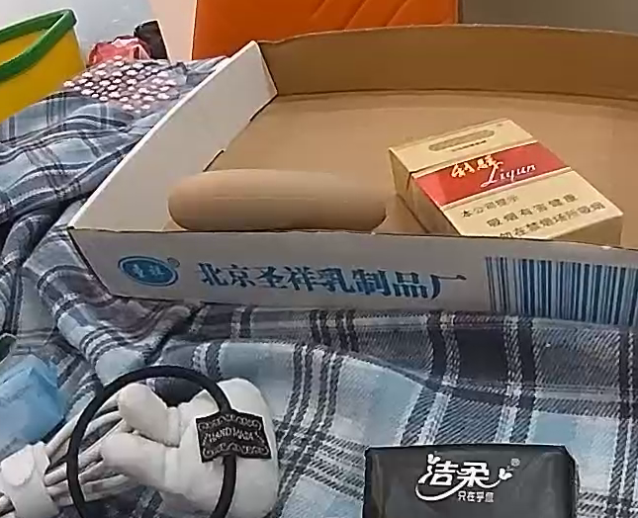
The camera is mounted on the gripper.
Operator: Would you say the spot at column 576, row 166 sits under 0.1 m away from the camera? (Y/N)
Robot: N
Operator: Depth reading at the spot at column 141, row 435? (in metres) Round it. Leave out the unit.
Robot: 0.16
Operator: Please report the distance between the lens and the spot at column 335, row 388. (in metres) Round it. Leave out the unit.
Robot: 0.18
Operator: Distance of the spot at column 151, row 394 from camera < 0.32 m? (Y/N)
Robot: Y
Operator: What's the camera's distance to the spot at column 135, row 51? (in metres) Round it. Leave out the unit.
Robot: 2.63
Operator: farther from camera: the spot at column 217, row 45 or the spot at column 327, row 291?
Robot: spot at column 217, row 45
Operator: I'm wondering how far the spot at column 151, row 394 is from the spot at column 576, row 166. (in metres) Round it. Leave out the unit.
Robot: 0.20
